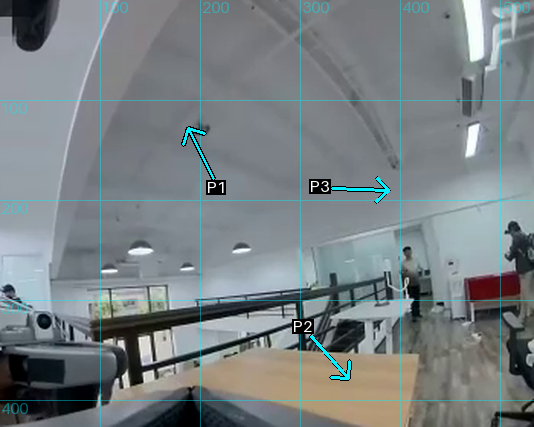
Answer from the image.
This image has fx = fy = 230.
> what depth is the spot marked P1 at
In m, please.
3.47 m
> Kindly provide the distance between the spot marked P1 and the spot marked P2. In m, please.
3.67 m
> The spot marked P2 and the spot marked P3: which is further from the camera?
the spot marked P3
